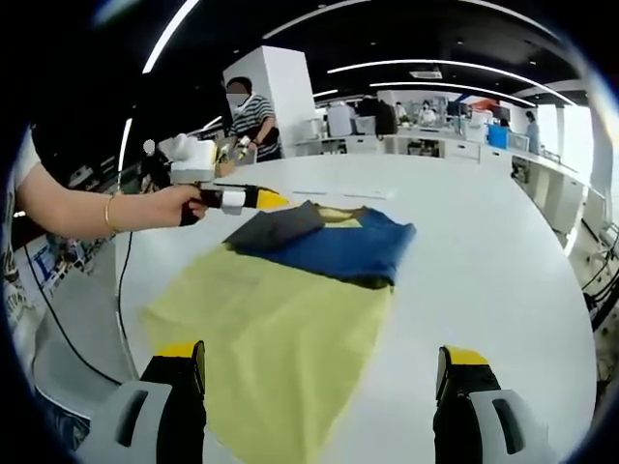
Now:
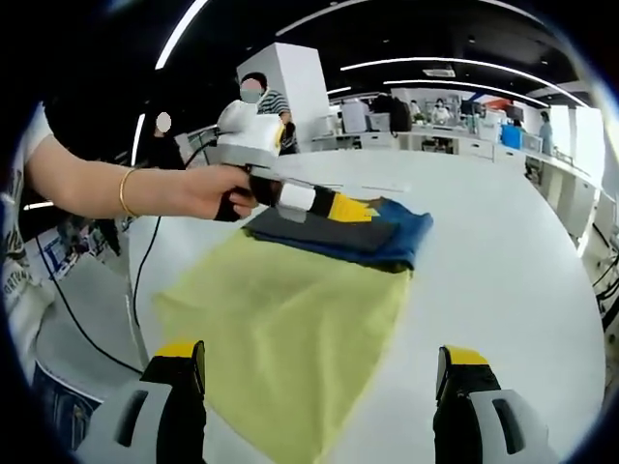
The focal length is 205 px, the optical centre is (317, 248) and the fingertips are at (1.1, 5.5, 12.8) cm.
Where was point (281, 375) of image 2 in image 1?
[263, 390]
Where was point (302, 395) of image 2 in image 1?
[284, 410]
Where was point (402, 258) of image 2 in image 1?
[383, 273]
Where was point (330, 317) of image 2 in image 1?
[309, 333]
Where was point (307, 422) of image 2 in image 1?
[290, 435]
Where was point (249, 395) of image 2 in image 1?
[233, 409]
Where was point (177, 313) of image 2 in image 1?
[162, 327]
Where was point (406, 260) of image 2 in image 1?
[387, 276]
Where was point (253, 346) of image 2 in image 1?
[235, 361]
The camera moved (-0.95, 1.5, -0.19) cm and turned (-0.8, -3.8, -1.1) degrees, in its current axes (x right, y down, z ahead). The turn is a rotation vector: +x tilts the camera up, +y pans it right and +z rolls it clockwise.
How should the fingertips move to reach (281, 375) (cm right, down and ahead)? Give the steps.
Match in image 1: (263, 390)
Lens distortion: too large to triangulate
Estimated depth ≈ 15.7 cm
Right of the camera ≈ -3.2 cm
Down from the camera ≈ 11.4 cm
From the fingertips = (right, down, depth) - fingertips = (-3.2, 11.4, 15.7) - (1.1, 5.5, 12.8) = (-4.3, 5.9, 2.9) cm
Between the fingers? no
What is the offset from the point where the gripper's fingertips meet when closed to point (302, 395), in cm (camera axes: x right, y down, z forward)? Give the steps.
Match in image 1: (284, 410)
Lens distortion: too large to triangulate
Estimated depth ≈ 13.8 cm
Right of the camera ≈ -1.3 cm
Down from the camera ≈ 12.2 cm
From the fingertips = (right, down, depth) - fingertips = (-1.3, 12.2, 13.8) - (1.1, 5.5, 12.8) = (-2.4, 6.7, 1.0) cm
Between the fingers? no
